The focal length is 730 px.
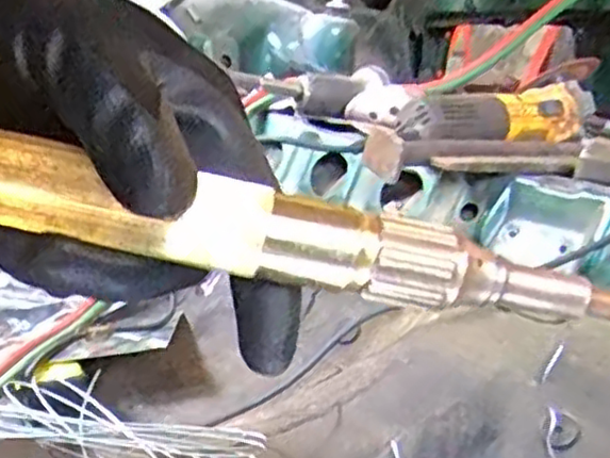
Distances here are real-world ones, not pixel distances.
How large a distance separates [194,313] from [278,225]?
2.231 ft

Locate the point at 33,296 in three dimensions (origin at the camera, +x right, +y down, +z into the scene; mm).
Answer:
(-331, 81, 856)

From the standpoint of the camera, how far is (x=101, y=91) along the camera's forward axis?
0.202m

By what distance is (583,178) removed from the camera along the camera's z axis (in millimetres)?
738

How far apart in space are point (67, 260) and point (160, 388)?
567 mm

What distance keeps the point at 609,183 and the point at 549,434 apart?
9.74 inches

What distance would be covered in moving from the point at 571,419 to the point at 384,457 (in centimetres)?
15.1

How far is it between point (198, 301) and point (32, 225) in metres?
0.676

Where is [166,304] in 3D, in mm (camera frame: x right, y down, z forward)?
(-164, 89, 852)

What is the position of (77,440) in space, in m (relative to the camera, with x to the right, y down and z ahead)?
(-0.156, 0.145, 0.476)

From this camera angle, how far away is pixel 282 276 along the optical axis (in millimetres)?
223

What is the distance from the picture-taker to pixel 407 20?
5.353ft

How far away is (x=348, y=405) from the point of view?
60.6cm

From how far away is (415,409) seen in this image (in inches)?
23.62

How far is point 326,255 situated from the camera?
21.5cm

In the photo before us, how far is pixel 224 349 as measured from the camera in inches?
32.15

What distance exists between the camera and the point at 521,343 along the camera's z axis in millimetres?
644

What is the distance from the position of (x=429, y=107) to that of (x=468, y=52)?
999 millimetres

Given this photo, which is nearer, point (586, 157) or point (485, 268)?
point (485, 268)
